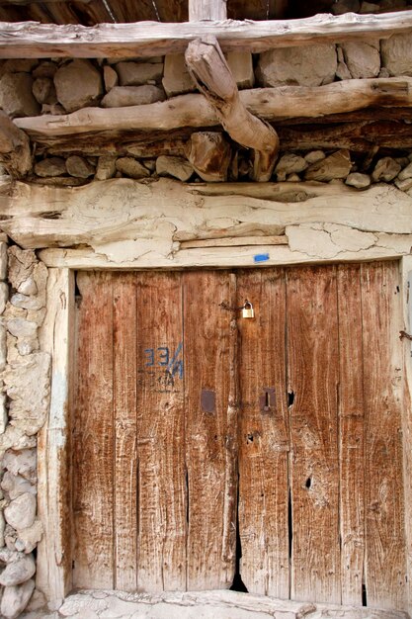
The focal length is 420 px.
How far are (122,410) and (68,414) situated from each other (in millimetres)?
254

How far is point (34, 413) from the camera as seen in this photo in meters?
1.97

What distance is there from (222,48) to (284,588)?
2329 millimetres

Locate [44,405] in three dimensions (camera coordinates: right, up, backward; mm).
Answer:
(-765, -457, -1985)

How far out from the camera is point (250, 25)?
1383 mm

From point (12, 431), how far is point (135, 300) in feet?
2.76

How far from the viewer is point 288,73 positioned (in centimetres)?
168

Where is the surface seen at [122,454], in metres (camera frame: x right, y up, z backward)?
(-0.42, -0.72, -2.07)

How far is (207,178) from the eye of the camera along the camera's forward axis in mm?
1912

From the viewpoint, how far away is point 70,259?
204 centimetres

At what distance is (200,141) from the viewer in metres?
1.66

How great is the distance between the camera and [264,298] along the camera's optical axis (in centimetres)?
206

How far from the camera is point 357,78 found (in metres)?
1.69

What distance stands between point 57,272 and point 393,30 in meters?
1.68

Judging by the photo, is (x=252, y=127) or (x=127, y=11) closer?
(x=252, y=127)

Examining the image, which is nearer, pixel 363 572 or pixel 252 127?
pixel 252 127

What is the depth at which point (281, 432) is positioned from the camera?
2.03 meters

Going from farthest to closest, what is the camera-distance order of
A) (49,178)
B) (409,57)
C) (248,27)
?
(49,178) > (409,57) > (248,27)

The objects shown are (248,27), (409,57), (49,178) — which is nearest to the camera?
(248,27)

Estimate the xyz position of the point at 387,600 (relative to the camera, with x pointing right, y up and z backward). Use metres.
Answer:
(0.84, -1.35, -1.94)

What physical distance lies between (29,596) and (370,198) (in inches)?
94.5

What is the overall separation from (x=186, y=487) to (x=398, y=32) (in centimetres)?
207

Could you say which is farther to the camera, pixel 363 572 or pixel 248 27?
pixel 363 572
